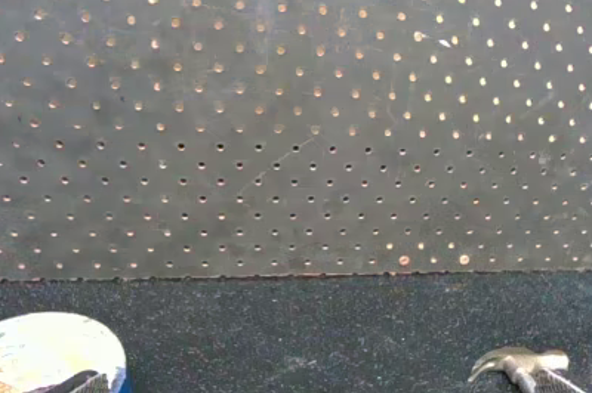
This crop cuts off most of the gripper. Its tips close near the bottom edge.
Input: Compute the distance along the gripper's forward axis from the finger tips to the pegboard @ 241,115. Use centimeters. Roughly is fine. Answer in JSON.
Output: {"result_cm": 24}
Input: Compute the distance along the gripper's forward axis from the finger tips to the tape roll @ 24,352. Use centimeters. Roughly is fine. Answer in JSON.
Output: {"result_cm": 12}
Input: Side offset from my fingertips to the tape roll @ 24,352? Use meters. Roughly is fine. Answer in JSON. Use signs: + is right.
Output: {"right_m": -0.16}
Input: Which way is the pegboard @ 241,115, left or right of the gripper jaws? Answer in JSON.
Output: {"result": "left"}
